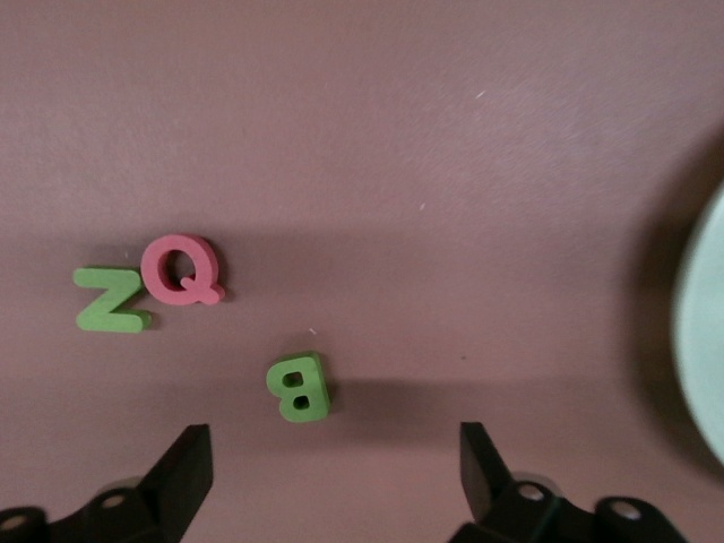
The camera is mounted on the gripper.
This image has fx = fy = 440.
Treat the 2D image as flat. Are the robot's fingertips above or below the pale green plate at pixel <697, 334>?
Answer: Below
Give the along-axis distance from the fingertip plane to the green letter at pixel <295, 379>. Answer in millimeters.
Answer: Approx. 46mm
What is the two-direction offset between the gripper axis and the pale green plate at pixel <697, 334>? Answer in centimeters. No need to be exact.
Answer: Right: 16cm; up: 3cm
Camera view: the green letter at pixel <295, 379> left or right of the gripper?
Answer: Left
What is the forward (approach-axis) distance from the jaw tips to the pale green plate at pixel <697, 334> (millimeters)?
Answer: Approx. 28mm
